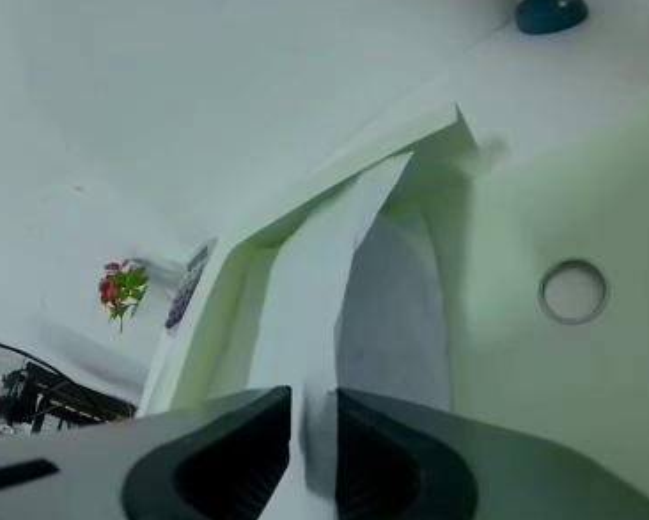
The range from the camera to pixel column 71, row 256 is 43.8 centimeters.
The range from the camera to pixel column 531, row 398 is 8.1 centimeters.
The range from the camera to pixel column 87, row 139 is 28.0 centimeters.
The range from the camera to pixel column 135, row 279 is 43.2 centimeters.
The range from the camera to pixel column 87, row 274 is 47.9 centimeters.
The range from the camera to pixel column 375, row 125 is 28.7 centimeters.
